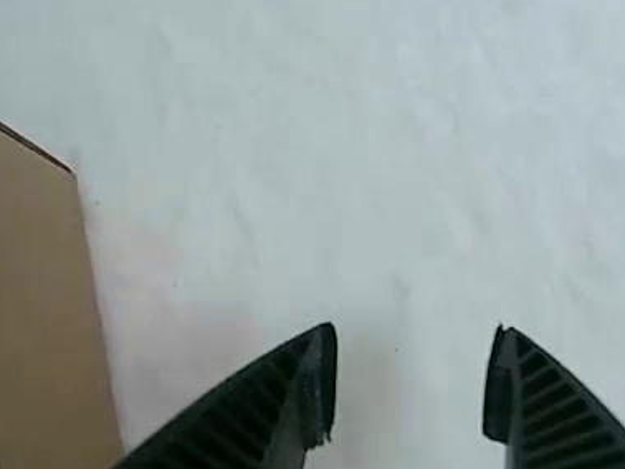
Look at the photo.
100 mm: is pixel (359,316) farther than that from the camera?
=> Yes.
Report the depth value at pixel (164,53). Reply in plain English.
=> The distance from the camera to pixel (164,53) is 210 mm.
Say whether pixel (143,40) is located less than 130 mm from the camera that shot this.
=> No.
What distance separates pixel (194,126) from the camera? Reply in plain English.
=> Seen from the camera, pixel (194,126) lies at a depth of 206 mm.
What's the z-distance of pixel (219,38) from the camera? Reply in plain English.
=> The distance from the camera to pixel (219,38) comes out to 211 mm.
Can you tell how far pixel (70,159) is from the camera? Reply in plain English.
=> Along the camera's viewing axis, pixel (70,159) is 210 mm out.
